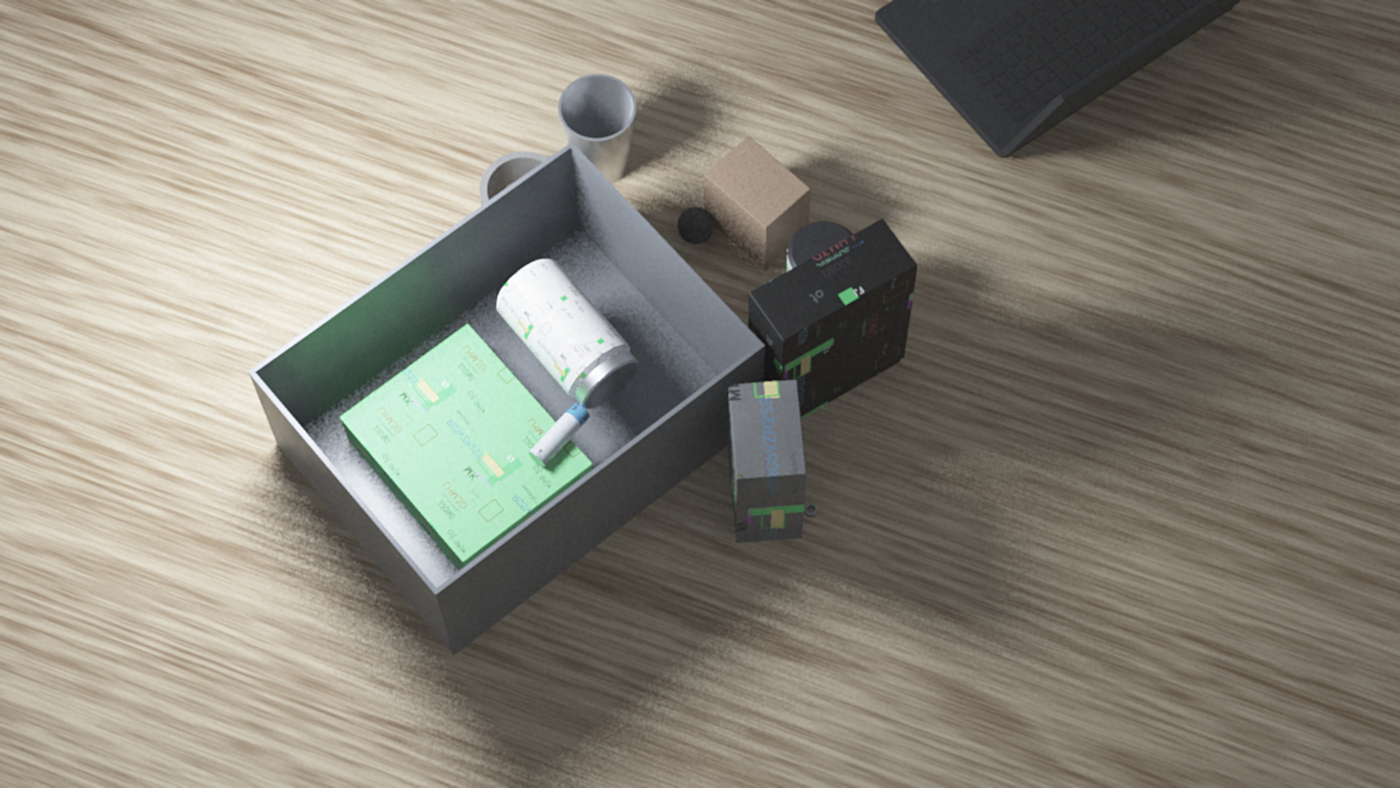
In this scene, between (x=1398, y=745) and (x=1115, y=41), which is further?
(x=1115, y=41)

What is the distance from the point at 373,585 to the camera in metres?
2.49

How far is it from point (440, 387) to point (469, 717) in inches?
13.21

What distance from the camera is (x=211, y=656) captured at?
8.079 feet

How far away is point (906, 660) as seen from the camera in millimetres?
2454

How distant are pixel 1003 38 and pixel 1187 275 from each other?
34.2 centimetres

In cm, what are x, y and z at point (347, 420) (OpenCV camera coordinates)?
(-35.4, 2.7, 250.4)

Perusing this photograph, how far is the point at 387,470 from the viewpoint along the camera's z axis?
248.0cm

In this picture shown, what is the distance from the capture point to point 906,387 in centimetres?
258.1

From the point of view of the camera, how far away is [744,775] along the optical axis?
240.5 centimetres

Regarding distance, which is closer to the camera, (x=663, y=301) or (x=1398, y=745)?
(x=1398, y=745)

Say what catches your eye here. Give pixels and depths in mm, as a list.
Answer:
- cup (600, 121): 2680 mm

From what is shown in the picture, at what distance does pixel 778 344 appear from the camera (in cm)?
239.3

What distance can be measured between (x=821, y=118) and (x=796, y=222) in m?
0.16

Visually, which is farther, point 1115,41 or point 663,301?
point 1115,41

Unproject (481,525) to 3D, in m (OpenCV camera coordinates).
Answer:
(-0.215, 0.129, 2.453)

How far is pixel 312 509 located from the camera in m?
2.53

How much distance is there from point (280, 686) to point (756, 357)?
569 millimetres
